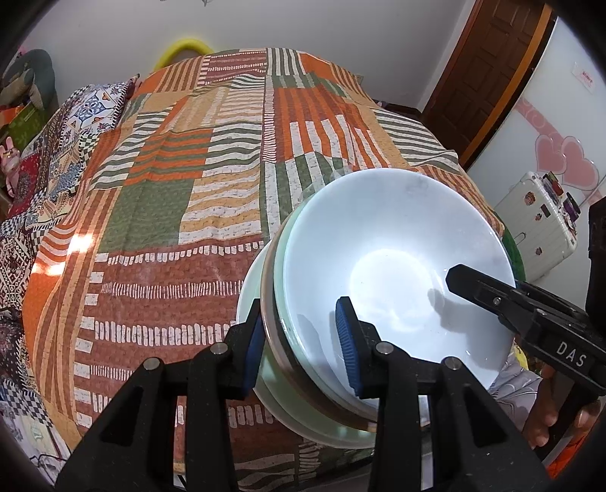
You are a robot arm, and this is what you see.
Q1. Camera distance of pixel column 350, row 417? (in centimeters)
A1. approximately 7.5 centimeters

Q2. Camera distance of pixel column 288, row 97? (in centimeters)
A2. approximately 38.1 centimeters

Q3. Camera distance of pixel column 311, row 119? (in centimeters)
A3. approximately 32.5 centimeters

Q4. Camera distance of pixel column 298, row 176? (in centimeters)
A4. approximately 23.7 centimeters

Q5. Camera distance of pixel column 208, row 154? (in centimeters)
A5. approximately 27.3 centimeters

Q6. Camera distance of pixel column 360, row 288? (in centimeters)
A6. approximately 14.2 centimeters

